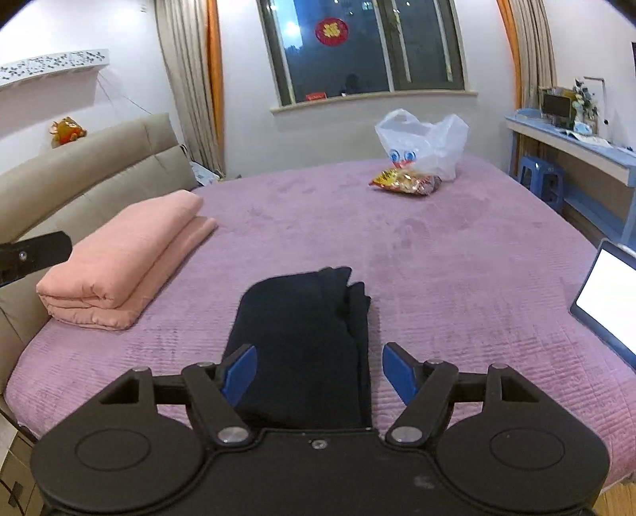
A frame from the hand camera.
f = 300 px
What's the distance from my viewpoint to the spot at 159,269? 29.7 inches
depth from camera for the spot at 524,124 59.7 inches
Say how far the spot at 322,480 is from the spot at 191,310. 27.5 inches
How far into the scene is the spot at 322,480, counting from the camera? 1.8 inches
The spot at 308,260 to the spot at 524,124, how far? 76.4 inches
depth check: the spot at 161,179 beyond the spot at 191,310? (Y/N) Y
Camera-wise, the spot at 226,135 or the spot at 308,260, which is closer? The spot at 308,260
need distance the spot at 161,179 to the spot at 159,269 41.8 inches
